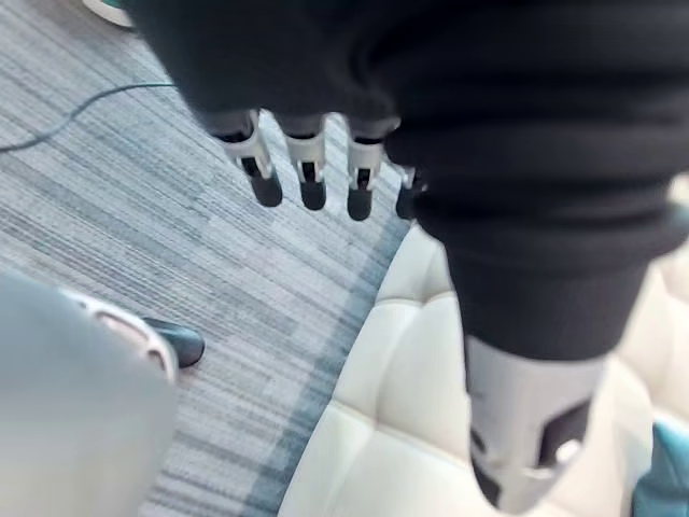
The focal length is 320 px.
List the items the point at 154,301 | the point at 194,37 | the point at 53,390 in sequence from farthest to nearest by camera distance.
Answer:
the point at 154,301, the point at 53,390, the point at 194,37

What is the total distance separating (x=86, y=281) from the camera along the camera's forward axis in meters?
0.470

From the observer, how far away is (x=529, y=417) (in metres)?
0.107

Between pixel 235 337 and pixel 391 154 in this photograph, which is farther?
pixel 235 337

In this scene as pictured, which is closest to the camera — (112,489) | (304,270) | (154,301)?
(112,489)

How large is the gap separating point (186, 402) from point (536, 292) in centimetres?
56.1

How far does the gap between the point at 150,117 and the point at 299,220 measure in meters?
0.297

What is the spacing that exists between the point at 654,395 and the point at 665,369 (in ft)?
0.181

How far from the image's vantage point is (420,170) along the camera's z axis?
0.065 metres

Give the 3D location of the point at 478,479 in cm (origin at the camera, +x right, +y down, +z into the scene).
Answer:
(5.6, 9.4, 14.5)

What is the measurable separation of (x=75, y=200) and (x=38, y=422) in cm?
48.3

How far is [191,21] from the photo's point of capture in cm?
6.2

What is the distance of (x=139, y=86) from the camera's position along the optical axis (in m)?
0.549

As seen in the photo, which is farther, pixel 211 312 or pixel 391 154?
pixel 211 312

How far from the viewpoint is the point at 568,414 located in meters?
0.103

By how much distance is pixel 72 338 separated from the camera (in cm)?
15.4

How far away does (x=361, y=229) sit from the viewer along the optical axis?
0.692 metres

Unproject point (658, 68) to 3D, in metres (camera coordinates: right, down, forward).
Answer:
(0.042, -0.027, 0.044)

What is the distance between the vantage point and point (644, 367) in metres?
0.403

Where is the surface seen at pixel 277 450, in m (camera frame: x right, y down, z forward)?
(-0.125, 0.303, 0.543)

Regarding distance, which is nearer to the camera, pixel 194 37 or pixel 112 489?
pixel 194 37

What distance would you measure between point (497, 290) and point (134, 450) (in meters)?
0.202

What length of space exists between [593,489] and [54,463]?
1.394 ft
